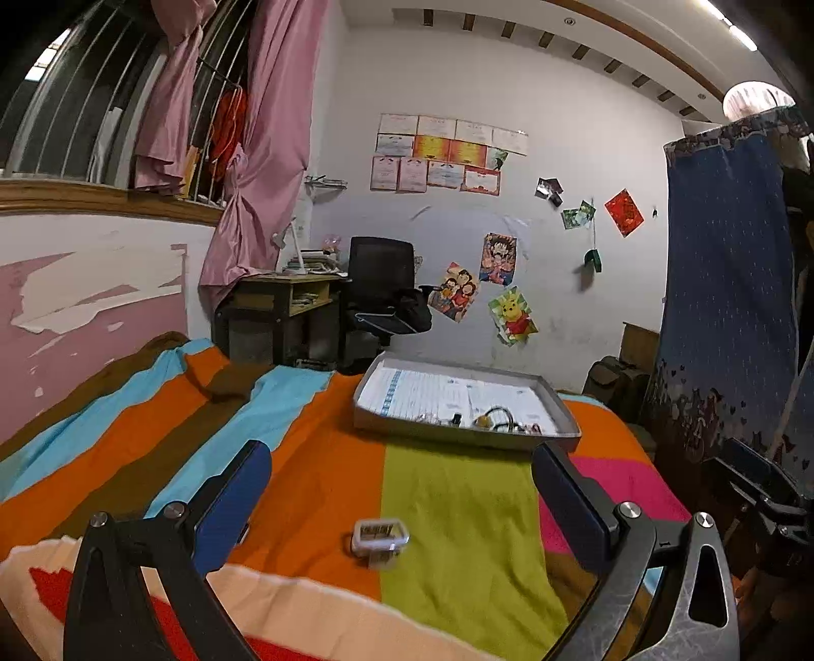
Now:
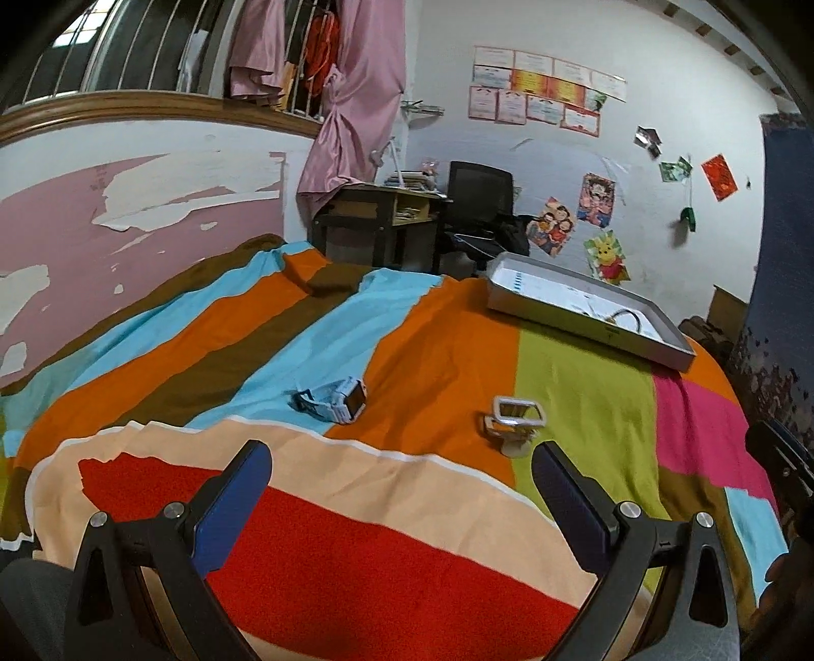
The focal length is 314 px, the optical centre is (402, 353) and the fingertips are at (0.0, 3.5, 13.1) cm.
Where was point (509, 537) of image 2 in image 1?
[375, 642]
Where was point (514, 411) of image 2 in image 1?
[377, 531]
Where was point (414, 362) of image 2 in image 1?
[288, 489]
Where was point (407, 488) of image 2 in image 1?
[281, 608]
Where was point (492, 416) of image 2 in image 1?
[354, 539]
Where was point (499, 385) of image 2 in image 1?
[364, 506]
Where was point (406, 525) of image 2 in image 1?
[283, 638]
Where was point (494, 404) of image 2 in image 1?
[355, 529]
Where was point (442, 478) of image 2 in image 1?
[311, 599]
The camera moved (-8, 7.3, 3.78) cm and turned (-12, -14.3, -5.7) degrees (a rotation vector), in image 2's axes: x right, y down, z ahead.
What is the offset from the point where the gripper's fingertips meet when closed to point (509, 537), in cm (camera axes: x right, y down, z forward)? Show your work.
Match in image 1: (375, 642)
Lens distortion: too large to triangulate
Depth by eye: about 21.4 cm
Right of the camera: about 8.8 cm
Down from the camera: about 15.1 cm
From the fingertips = (right, down, depth) - fingertips = (8.8, 15.1, 21.4) - (0.0, 3.5, 13.1) = (8.8, 11.6, 8.3) cm
Is that point where the fingertips would close? no
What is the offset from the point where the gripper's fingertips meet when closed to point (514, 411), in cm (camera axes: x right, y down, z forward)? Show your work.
Match in image 1: (377, 531)
Lens distortion: too large to triangulate
Depth by eye: about 31.9 cm
Right of the camera: about 12.1 cm
Down from the camera: about 6.2 cm
From the fingertips = (right, down, depth) - fingertips = (12.1, 6.2, 31.9) - (0.0, 3.5, 13.1) = (12.1, 2.7, 18.8) cm
Is that point where the fingertips would close? no
